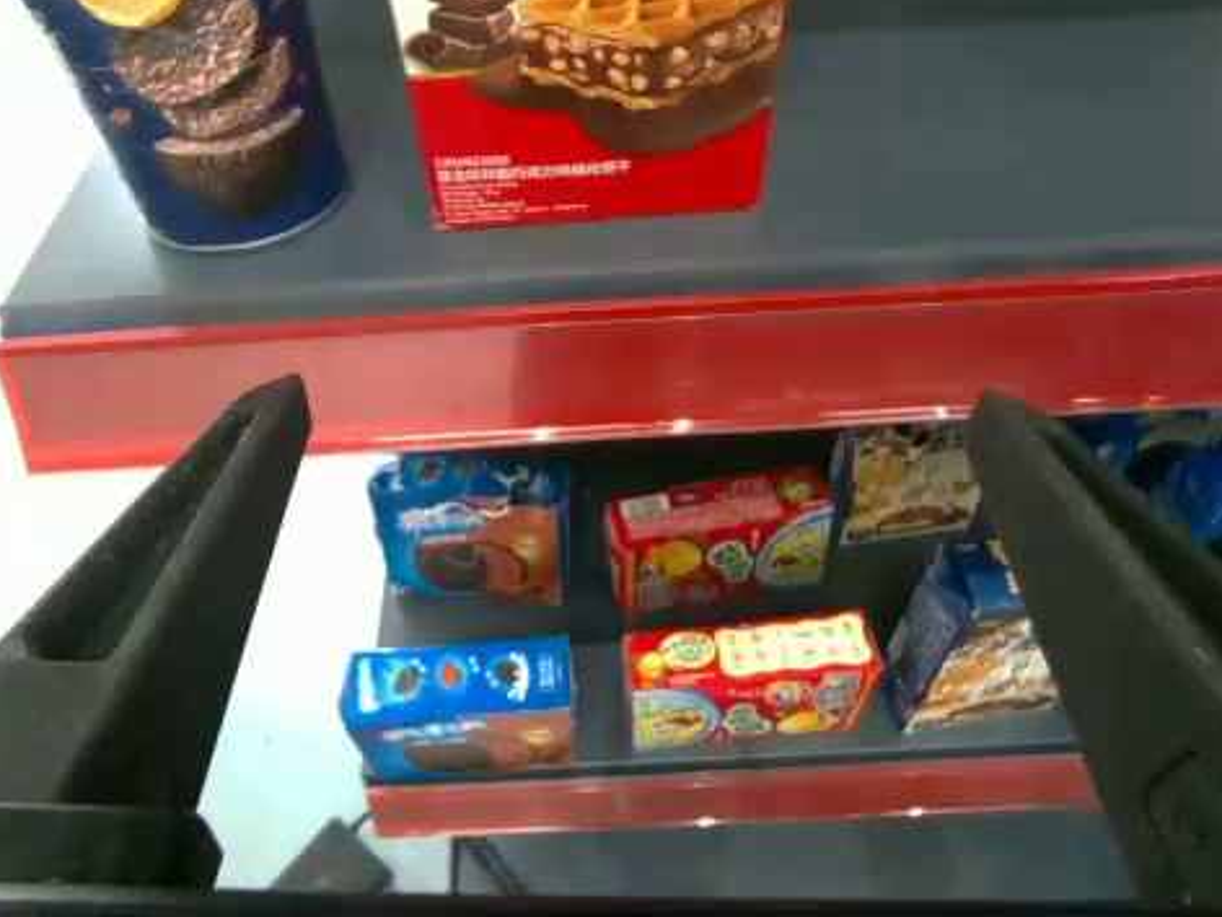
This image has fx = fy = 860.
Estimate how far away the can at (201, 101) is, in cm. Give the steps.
Actual size ≈ 6.1 cm
Endpoints: (97, 125), (317, 75)
Size in pixels = √((317 − 97)² + (125 − 75)²) = 226 px
Distance = focal length × actual size / size in pixels = 860 × 6.1 / 226 = 23.2 cm
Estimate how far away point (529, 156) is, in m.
0.236
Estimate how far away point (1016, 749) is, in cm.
54.7
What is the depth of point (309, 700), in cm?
113.6
